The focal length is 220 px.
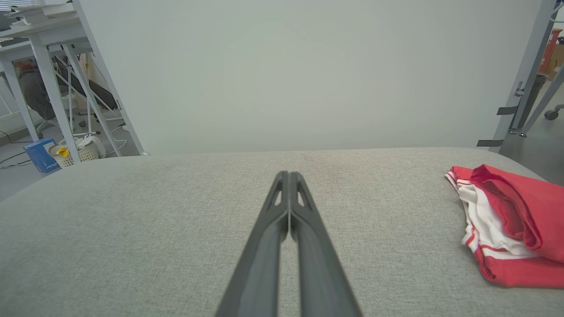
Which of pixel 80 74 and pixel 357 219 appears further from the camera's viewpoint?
pixel 80 74

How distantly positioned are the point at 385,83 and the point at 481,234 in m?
0.417

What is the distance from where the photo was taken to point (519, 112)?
1.693 ft

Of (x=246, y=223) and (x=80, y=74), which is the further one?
(x=80, y=74)

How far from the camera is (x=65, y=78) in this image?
182.9 cm

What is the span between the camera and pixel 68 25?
2.408 ft

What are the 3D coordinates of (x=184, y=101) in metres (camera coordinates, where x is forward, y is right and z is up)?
(0.673, -0.301, 0.175)

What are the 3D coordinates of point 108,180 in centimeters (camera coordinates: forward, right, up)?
(40.7, -33.1, -4.4)

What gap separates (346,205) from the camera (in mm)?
288

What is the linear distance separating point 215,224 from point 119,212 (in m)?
0.162

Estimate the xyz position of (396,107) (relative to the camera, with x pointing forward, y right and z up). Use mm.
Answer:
(561, 301, 131)

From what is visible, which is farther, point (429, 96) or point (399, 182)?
point (429, 96)

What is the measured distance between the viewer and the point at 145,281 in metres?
0.219

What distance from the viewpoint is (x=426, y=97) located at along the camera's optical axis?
0.536 meters

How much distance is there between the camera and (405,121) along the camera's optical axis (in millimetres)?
573

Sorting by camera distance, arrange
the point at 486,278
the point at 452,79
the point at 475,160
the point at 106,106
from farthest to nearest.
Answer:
the point at 106,106, the point at 452,79, the point at 475,160, the point at 486,278

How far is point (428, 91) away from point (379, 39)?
180mm

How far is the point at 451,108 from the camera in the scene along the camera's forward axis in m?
0.538

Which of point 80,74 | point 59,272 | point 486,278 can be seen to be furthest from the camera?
point 80,74

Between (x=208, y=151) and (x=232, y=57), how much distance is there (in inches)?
12.90

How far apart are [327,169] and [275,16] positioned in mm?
393

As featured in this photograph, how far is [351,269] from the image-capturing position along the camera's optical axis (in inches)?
8.38

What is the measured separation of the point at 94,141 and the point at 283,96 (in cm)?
131.9
